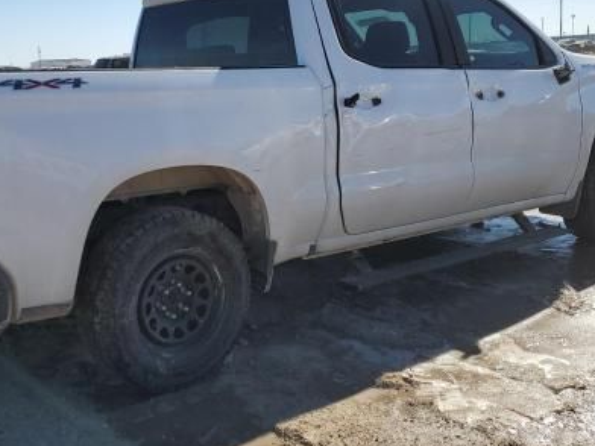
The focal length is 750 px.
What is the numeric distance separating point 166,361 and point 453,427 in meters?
1.30

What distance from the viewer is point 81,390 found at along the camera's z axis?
3.54m

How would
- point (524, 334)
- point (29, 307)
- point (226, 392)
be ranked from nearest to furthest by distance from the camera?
point (29, 307)
point (226, 392)
point (524, 334)

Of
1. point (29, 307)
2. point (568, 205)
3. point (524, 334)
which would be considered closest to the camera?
point (29, 307)

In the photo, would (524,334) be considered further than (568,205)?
No

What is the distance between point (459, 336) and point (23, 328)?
2.51 m

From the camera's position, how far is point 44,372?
3.74 metres

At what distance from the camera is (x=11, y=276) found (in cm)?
290

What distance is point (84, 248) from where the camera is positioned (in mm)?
3304

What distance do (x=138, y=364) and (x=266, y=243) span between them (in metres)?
0.89

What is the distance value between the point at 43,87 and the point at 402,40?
2314mm

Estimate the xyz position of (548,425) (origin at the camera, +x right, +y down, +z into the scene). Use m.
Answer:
(1.06, 0.86, 3.32)

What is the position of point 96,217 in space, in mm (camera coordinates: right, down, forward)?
(-949, -24, 3461)

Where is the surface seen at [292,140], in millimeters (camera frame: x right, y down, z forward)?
(-28, -411, 3698)

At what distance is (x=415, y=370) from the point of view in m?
3.85

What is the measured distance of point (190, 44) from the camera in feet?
15.0

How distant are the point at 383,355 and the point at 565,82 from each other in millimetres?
2561

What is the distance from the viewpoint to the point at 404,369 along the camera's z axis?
3.87m

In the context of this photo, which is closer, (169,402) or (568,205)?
(169,402)

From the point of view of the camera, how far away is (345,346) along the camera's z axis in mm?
4148

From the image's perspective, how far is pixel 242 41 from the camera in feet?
13.9

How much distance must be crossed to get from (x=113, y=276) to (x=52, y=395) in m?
0.73

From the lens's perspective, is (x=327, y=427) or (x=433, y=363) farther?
(x=433, y=363)
